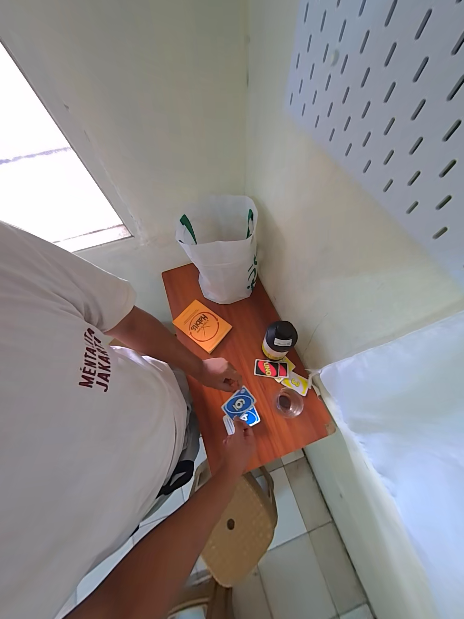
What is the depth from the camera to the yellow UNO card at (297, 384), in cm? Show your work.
Opposite edges: (281, 380), (307, 393)
True size across the view ≈ 9.9 cm
Size in pixels = √((307 - 281)² + (393 - 380)²) = 29 px
Focal length ≈ 200 px
Depth = focal length × true size / size in pixels = 200 × 9.9 / 29 = 68.3 cm
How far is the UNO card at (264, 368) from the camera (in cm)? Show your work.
Opposite edges: (254, 368), (278, 368)
True size across the view ≈ 8.7 cm
Size in pixels = 278 - 254 = 24 px
Depth = focal length × true size / size in pixels = 200 × 8.7 / 24 = 72.5 cm
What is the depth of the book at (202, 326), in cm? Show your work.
Opposite edges: (184, 309), (222, 340)
True size across the view ≈ 19.2 cm
Size in pixels = √((222 - 184)² + (340 - 309)²) = 49 px
Depth = focal length × true size / size in pixels = 200 × 19.2 / 49 = 78.4 cm
